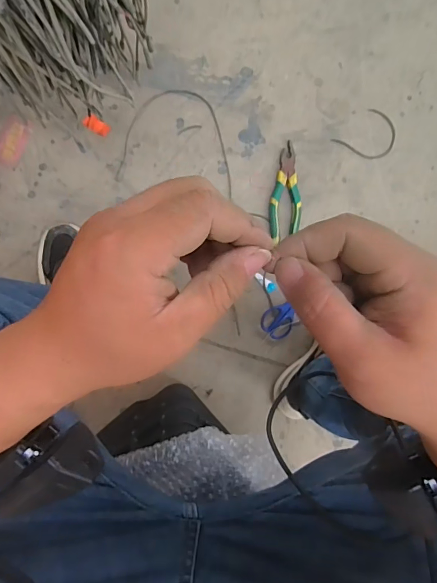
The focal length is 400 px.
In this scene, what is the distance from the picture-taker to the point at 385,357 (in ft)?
0.576

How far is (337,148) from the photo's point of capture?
2.576ft

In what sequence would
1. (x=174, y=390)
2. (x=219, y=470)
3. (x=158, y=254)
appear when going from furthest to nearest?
(x=174, y=390) > (x=219, y=470) > (x=158, y=254)

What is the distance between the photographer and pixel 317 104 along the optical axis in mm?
777

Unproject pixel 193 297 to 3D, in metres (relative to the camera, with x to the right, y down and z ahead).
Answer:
(-0.011, 0.003, 0.181)

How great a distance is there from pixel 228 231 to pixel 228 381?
0.632 meters

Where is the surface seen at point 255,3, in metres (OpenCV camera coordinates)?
(0.071, -0.545, 0.760)

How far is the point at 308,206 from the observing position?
2.586 ft

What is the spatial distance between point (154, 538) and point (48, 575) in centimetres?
8.4

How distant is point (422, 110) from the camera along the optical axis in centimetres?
81.2

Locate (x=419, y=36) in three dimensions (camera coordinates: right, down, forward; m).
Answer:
(0.404, -0.511, 0.801)

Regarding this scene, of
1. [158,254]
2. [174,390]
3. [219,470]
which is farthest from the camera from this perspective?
[174,390]

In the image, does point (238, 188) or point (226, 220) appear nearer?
point (226, 220)

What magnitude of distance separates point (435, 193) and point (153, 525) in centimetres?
79.0

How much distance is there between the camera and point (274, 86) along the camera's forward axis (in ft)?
2.522

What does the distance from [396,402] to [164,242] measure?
0.127m

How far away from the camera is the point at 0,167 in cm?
71.9

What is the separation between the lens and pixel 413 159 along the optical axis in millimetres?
810

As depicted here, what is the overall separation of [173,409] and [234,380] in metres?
0.178

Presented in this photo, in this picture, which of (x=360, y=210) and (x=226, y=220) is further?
(x=360, y=210)

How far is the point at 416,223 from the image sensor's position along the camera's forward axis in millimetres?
814

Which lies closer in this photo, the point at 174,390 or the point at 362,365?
the point at 362,365

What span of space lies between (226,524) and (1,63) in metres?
0.482
